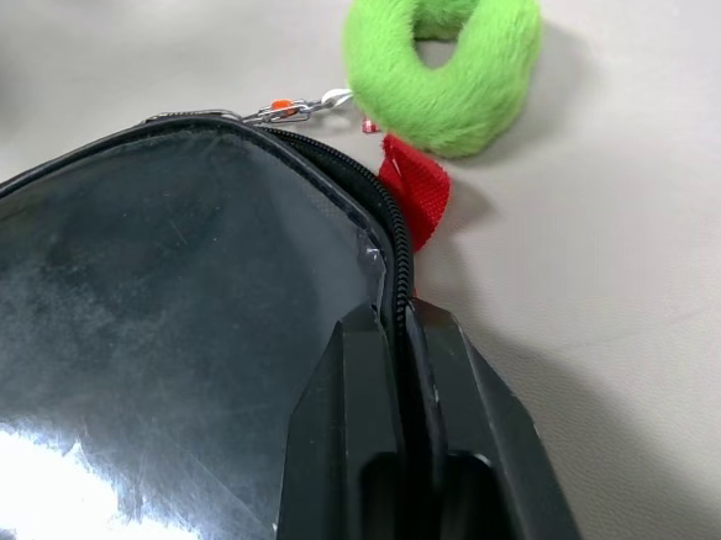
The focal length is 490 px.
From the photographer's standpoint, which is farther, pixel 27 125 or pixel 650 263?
pixel 27 125

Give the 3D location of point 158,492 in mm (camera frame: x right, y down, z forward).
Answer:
(-40, 44, 93)

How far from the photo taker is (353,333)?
0.079m

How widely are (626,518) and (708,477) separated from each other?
0.017 m

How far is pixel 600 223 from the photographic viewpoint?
0.395 ft

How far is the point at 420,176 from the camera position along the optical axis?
109 mm

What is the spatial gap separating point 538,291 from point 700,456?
0.143 ft

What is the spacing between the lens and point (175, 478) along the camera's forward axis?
94 millimetres

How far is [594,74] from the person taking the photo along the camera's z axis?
0.464 ft

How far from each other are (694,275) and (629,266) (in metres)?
0.013

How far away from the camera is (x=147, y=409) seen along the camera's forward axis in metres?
0.103

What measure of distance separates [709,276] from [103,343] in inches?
5.50

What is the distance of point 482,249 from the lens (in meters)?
0.122

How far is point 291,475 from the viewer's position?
60 millimetres

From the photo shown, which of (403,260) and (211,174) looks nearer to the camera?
(403,260)

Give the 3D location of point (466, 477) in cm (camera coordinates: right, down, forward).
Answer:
(1.3, 2.6, 6.1)

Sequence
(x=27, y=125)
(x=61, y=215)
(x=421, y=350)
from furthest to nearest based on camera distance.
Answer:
(x=27, y=125), (x=61, y=215), (x=421, y=350)

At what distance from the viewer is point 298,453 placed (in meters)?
0.062

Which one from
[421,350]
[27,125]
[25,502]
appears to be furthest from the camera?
[27,125]

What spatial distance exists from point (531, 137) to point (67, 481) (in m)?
0.140

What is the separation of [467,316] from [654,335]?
4.0 centimetres

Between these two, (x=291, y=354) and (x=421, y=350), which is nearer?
(x=421, y=350)

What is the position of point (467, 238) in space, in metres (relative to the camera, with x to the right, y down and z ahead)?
(0.027, -0.008, 0.125)
